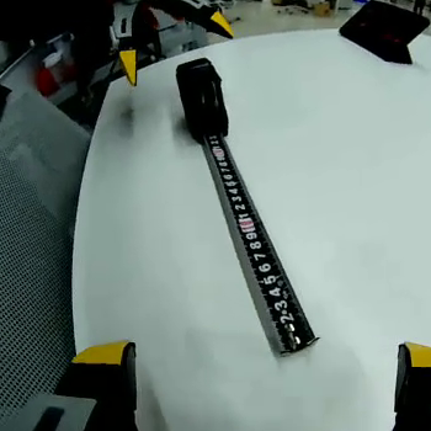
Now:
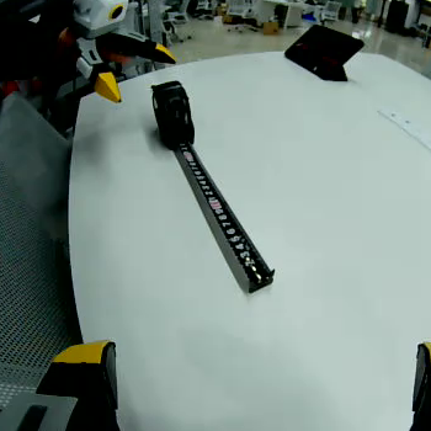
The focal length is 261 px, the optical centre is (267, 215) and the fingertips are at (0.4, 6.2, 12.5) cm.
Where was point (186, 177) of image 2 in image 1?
[212, 177]
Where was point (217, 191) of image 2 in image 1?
[247, 197]
